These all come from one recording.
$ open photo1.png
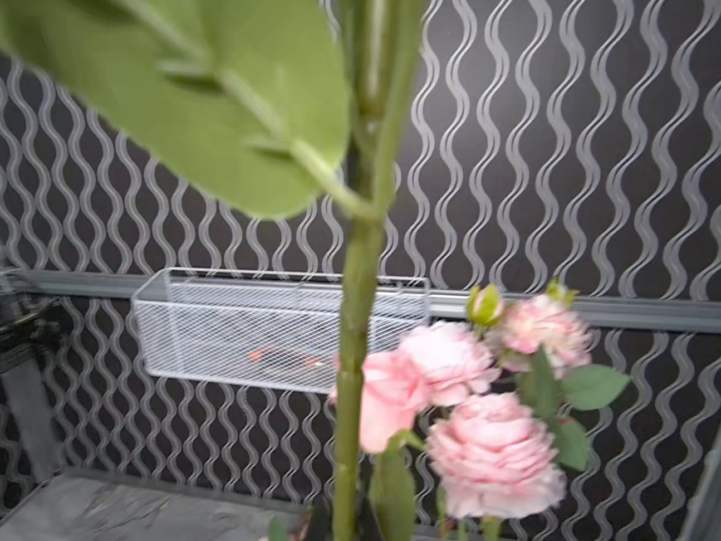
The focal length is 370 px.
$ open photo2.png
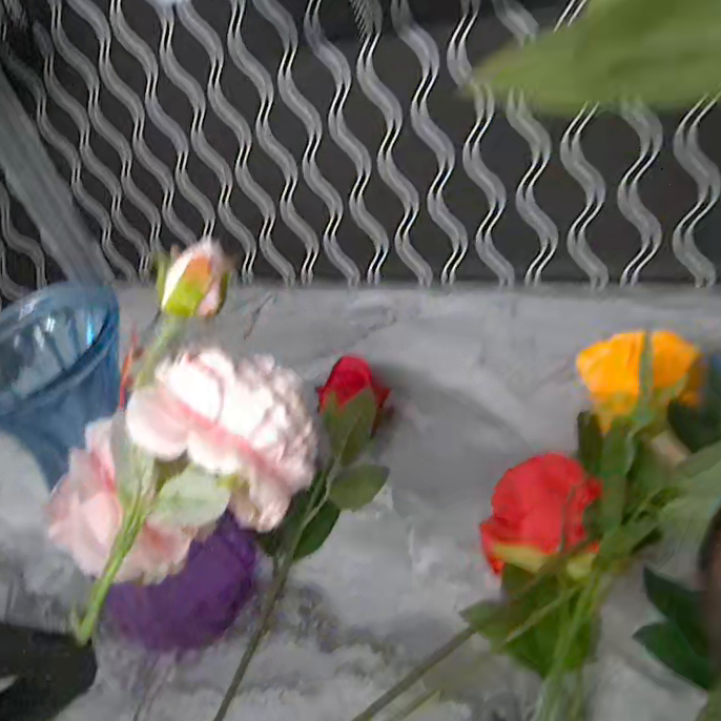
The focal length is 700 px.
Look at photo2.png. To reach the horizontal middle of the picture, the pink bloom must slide right.
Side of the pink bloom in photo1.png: right.
